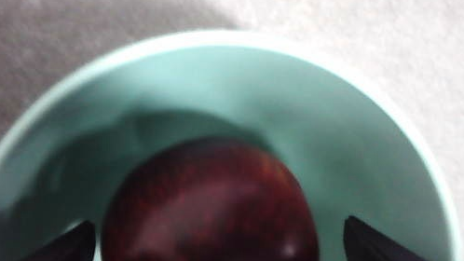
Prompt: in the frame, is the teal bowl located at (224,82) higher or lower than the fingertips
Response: In the frame, the teal bowl located at (224,82) appears higher than the fingertips.

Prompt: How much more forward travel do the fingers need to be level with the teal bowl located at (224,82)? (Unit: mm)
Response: Roughly 17 millimeters ahead of the tips.

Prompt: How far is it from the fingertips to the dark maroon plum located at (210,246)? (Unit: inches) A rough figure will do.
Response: About 1 inch from the dark maroon plum located at (210,246).

